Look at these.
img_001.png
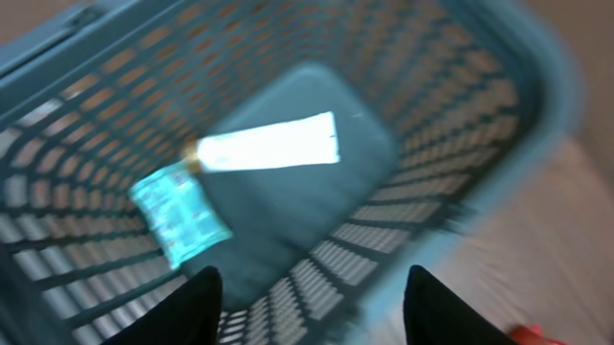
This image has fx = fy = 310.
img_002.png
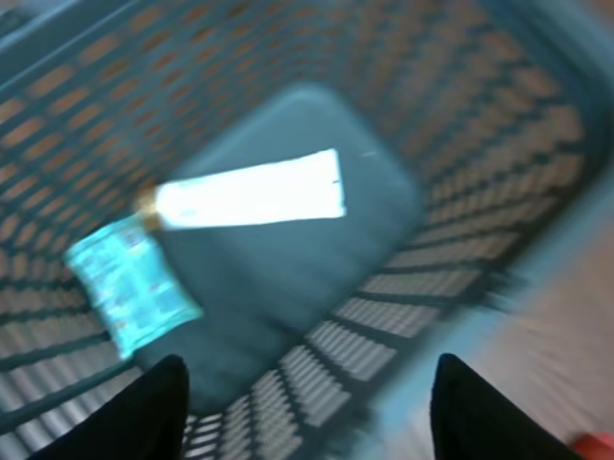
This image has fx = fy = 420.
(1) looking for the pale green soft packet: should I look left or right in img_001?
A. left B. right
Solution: A
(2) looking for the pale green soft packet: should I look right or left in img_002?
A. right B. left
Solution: B
